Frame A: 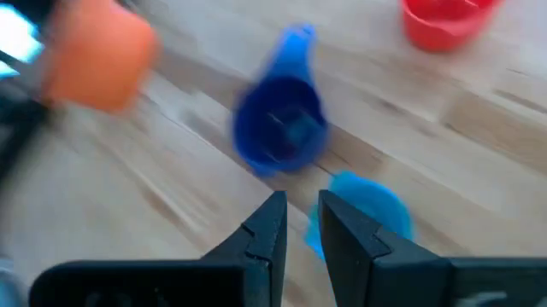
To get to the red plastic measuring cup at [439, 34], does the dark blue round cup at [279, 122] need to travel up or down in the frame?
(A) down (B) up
B
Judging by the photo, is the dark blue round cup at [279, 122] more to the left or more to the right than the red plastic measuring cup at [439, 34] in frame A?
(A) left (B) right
A
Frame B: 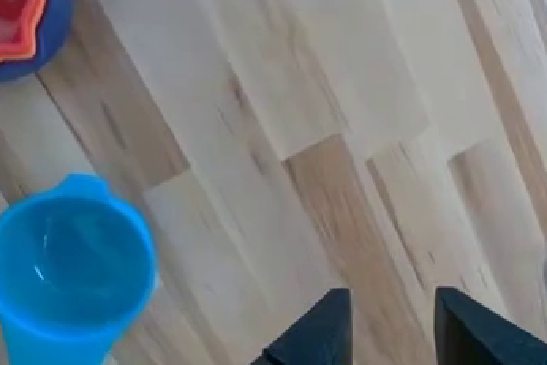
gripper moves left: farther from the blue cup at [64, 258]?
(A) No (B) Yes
A
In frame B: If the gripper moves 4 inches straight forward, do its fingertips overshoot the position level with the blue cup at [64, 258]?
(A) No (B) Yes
A
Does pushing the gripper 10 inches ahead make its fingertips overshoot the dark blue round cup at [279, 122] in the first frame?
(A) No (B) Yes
B
